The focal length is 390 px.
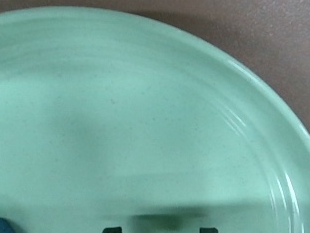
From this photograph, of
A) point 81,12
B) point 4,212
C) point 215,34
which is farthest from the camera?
point 4,212

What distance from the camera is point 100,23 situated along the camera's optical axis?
0.13m

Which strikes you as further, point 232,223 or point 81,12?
point 232,223

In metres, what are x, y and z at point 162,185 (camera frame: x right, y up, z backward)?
(0.003, -0.029, -0.162)

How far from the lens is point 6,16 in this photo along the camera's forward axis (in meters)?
0.13

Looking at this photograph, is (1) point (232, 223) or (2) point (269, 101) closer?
(2) point (269, 101)

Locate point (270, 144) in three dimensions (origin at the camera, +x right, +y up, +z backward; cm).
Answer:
(4.4, -1.1, -14.6)

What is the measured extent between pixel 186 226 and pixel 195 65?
2.80 inches

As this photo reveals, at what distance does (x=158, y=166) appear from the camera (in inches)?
6.28

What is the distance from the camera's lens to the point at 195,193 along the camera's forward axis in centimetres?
16.1

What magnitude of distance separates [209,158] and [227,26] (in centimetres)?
5.3

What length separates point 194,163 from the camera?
15.8cm

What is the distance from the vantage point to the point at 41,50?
0.14 meters

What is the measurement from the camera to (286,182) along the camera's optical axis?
150mm

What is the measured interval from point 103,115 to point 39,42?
0.04 m

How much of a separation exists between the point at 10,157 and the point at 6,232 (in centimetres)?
3.4

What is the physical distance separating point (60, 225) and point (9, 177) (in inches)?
1.17

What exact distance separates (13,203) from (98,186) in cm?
3.7

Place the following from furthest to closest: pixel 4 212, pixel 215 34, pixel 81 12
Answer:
pixel 4 212
pixel 215 34
pixel 81 12

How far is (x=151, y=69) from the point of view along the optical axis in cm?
14.5

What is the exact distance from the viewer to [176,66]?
141 millimetres

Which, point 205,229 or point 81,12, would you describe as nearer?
point 81,12

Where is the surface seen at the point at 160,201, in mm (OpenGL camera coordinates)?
(3, -36, -164)
